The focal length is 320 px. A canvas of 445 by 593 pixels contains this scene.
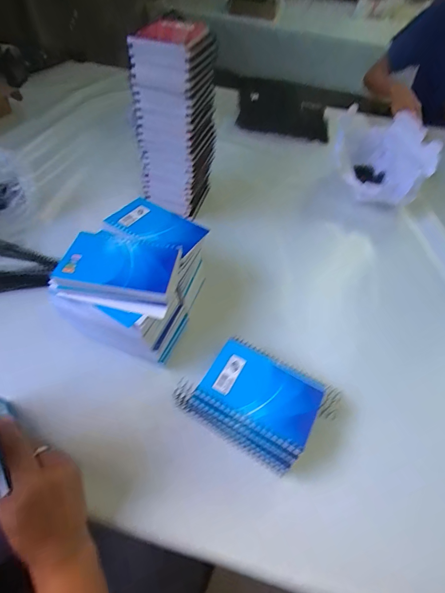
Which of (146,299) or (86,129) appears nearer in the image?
(146,299)

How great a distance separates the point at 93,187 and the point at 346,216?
598 mm

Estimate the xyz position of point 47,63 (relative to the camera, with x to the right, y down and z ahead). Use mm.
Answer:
(-598, -796, 1093)

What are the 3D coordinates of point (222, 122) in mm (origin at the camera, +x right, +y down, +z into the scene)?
(-1, -469, 861)

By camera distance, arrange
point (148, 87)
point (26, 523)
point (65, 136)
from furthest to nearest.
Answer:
1. point (65, 136)
2. point (148, 87)
3. point (26, 523)

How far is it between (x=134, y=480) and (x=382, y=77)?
1.36 metres

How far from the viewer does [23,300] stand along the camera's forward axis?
48.1cm

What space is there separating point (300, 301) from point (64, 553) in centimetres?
46.5

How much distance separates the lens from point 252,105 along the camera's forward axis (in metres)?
0.96

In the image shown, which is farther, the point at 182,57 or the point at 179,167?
the point at 179,167

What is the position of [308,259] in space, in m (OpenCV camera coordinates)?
(0.173, -0.073, 0.642)

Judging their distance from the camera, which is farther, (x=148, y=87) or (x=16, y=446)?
(x=148, y=87)

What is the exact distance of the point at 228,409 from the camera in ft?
1.16

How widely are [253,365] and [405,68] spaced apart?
1219 millimetres

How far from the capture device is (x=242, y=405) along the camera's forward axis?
356mm

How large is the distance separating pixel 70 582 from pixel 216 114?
0.91 metres

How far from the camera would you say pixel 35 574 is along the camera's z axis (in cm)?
26.4

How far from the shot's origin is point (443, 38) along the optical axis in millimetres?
993

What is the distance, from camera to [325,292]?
608mm

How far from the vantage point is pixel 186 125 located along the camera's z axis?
1.626 ft

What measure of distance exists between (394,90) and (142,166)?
1000mm

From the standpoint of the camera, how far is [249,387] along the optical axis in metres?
0.37

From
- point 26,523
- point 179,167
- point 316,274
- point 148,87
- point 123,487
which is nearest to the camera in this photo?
point 26,523
